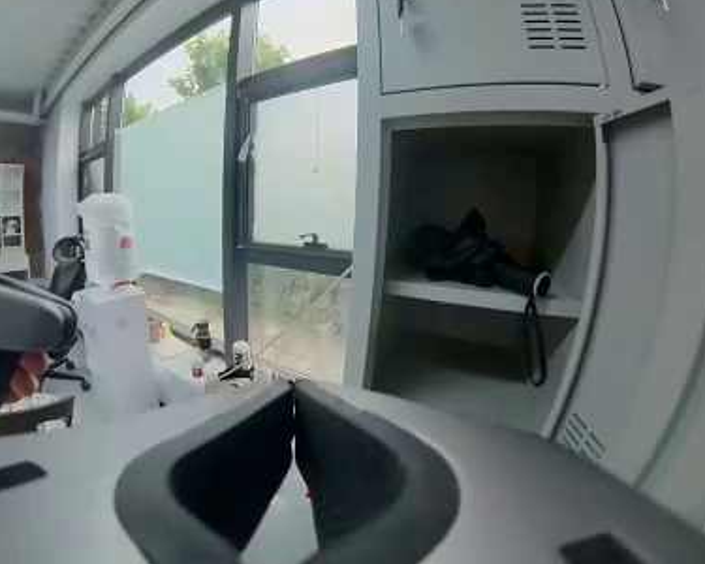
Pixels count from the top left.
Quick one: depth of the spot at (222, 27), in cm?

In this image, the depth of the spot at (222, 27) is roughly 119.0 cm.

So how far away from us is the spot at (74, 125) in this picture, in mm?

The spot at (74, 125) is at a depth of 1969 mm.

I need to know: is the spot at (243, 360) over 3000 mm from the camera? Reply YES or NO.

NO.

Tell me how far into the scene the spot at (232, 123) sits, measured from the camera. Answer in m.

The spot at (232, 123) sits 1.214 m from the camera.

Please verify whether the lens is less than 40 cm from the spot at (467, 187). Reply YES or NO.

NO.

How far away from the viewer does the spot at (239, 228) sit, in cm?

The camera is separated from the spot at (239, 228) by 134.5 cm.

